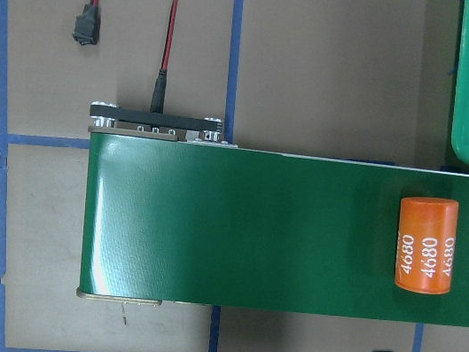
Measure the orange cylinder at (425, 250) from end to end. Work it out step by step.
Physical size ≈ 8.5 cm
Opposite edges: (421, 293), (430, 198)
Size in the image = √((430 - 421)² + (293 - 198)²) = 95 px
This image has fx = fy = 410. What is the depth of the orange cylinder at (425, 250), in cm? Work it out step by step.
Depth = focal length · physical size / size in the image = 410 · 8.5 / 95 = 36.7 cm
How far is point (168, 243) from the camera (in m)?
0.381
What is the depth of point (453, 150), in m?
0.454
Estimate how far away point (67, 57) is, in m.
0.426
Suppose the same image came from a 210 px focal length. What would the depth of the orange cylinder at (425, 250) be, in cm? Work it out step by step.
Depth = focal length · physical size / size in the image = 210 · 8.5 / 95 = 18.8 cm
